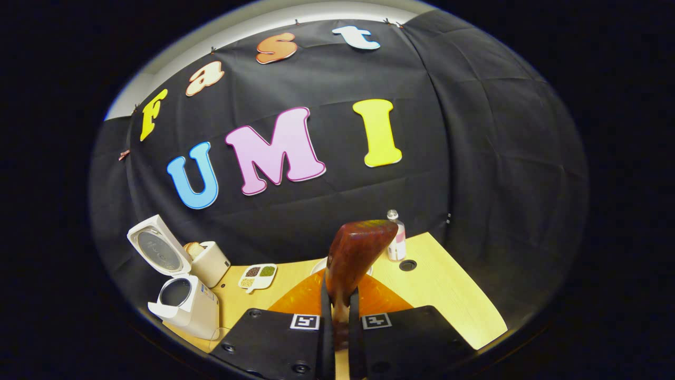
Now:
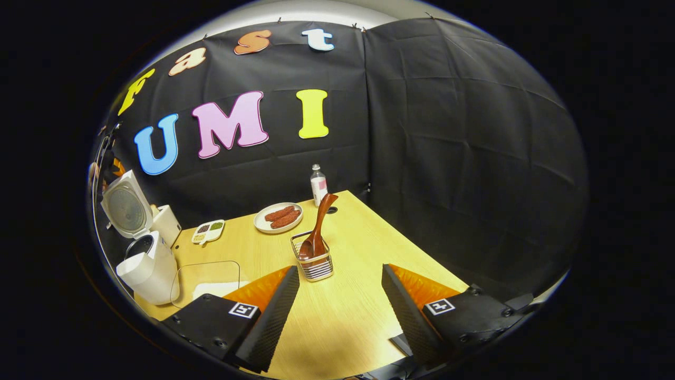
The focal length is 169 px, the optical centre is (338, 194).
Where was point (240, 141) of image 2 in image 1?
[291, 175]
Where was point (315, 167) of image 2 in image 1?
[391, 214]
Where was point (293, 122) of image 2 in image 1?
[355, 145]
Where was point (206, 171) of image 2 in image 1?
[254, 208]
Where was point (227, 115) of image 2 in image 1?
[268, 141]
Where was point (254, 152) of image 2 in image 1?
[310, 187]
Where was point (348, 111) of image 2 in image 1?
[422, 125]
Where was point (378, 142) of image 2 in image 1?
[462, 164]
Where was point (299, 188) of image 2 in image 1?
hidden
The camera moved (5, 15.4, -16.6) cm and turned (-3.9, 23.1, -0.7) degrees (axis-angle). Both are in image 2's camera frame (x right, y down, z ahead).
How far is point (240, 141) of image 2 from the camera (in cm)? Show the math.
Same point in image 1: (291, 175)
Lens distortion: too large to triangulate
Depth: about 67.0 cm
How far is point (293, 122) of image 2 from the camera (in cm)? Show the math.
Same point in image 1: (355, 145)
Lens distortion: too large to triangulate
Depth: about 76.7 cm
